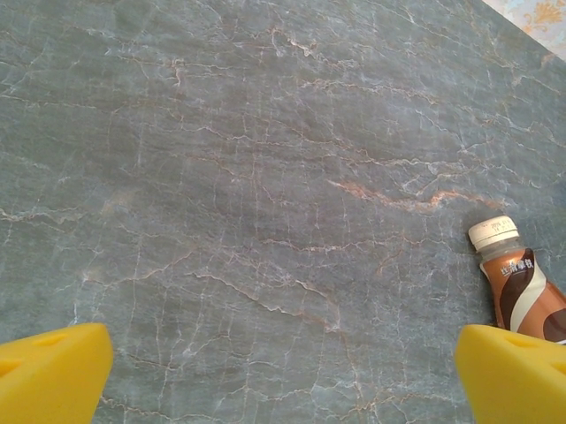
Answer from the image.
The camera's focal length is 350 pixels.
How much distance lies between the spot at (x=516, y=253) and the brown bottle at pixel (x=522, y=292), point to point?
=> 2.8 cm.
Determine whether the brown bottle at pixel (x=522, y=292) is positioned at a distance of less than 60 cm from the camera. (Y/N)
=> Y.
Tell me the distance from the viewpoint to the spot at (x=84, y=301).
=> 18.5 cm.
